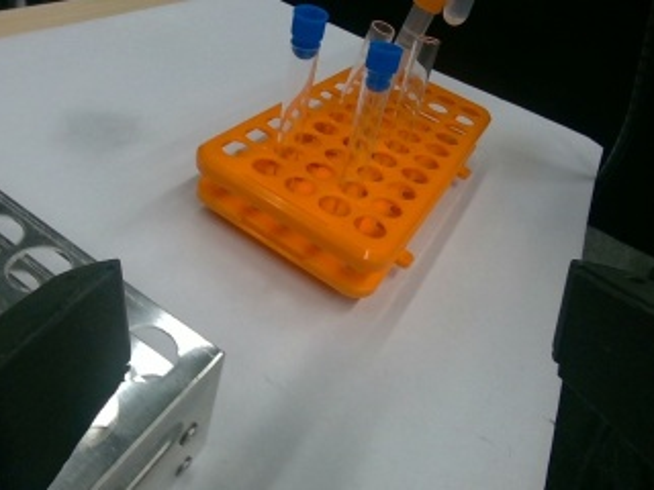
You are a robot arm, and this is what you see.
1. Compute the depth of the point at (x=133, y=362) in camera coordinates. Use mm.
125
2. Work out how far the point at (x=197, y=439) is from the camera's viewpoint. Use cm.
16.6
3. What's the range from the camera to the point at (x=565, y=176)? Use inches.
17.4
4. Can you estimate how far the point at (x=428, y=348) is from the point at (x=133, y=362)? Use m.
0.172
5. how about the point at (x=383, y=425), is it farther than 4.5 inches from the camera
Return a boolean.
True
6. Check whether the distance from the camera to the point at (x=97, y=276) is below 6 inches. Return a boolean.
True
